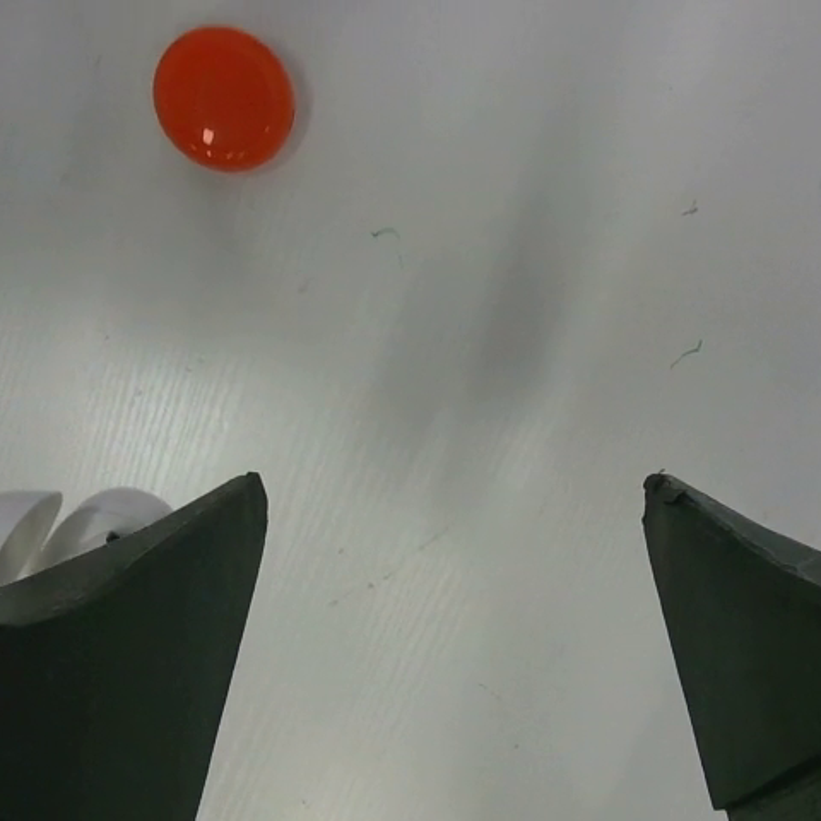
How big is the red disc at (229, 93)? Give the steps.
Physical span ≈ 4.9 cm
Edge pixels: (176, 147), (272, 51)
Span in the image = √((272 - 176)² + (147 - 51)²) = 136 px
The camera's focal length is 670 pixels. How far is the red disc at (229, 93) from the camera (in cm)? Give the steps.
Distance from the camera = focal length × physical span / span in the image = 670 × 4.9 / 136 = 24.1 cm
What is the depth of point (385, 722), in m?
0.311
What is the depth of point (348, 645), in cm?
30.2
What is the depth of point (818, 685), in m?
0.078
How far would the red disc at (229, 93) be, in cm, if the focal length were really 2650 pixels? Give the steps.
Distance from the camera = focal length × physical span / span in the image = 2650 × 4.9 / 136 = 95.5 cm
